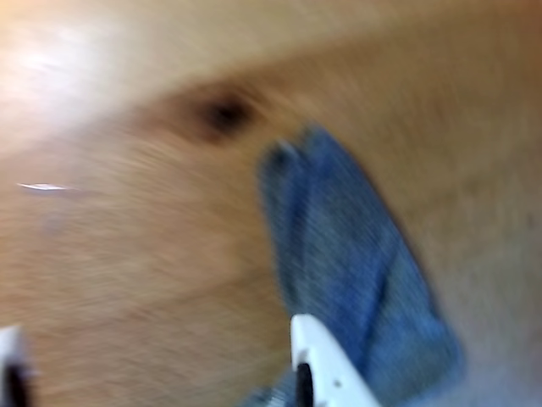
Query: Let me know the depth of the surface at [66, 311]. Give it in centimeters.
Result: 17.0
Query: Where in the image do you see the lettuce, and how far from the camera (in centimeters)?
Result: not in frame
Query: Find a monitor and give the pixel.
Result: not in the image
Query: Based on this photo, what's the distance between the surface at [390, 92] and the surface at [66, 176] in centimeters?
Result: 17.0
